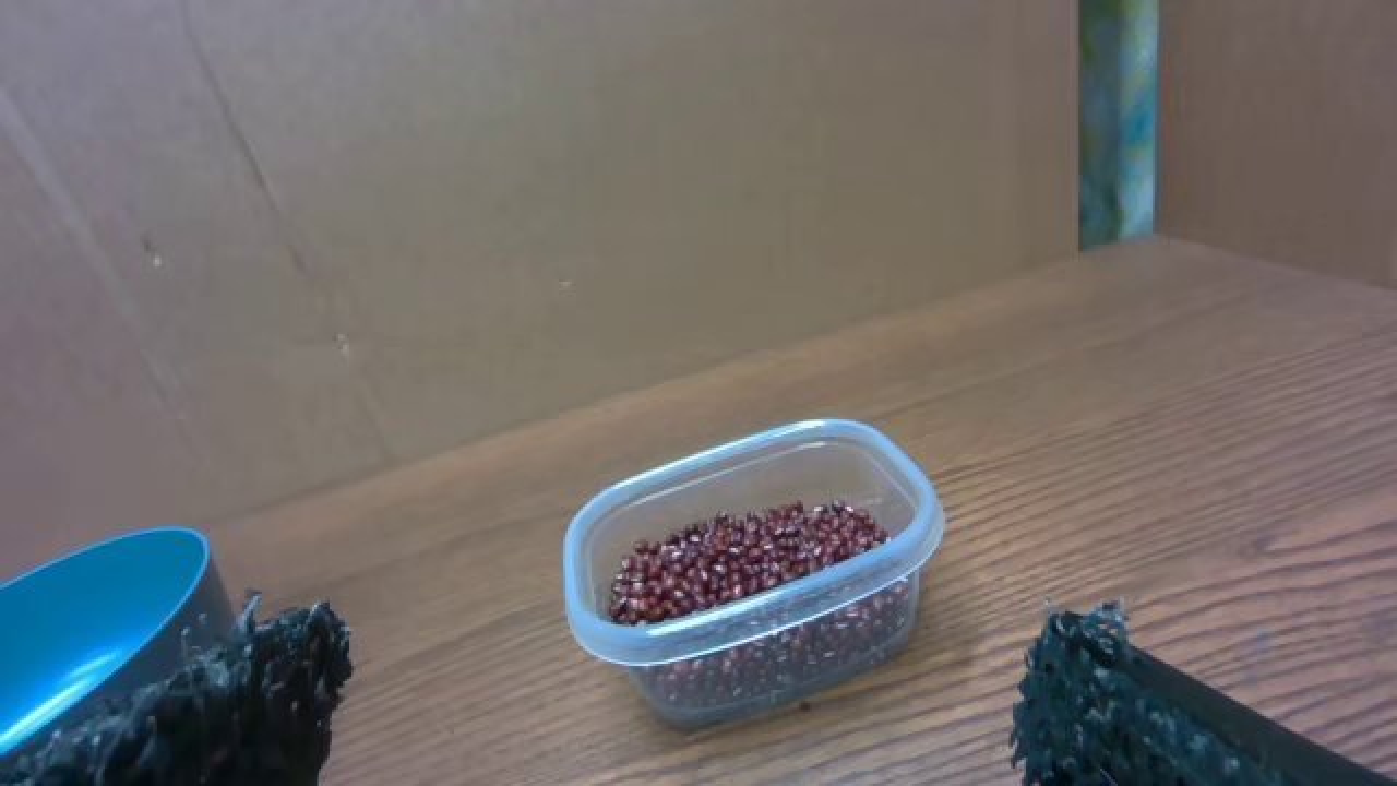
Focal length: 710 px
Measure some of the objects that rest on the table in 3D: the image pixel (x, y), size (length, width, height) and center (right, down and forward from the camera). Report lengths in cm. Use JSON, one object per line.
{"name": "clear plastic container", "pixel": [824, 629], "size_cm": [15.4, 11.6, 7.4], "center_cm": [2.7, 8.6, 32.2]}

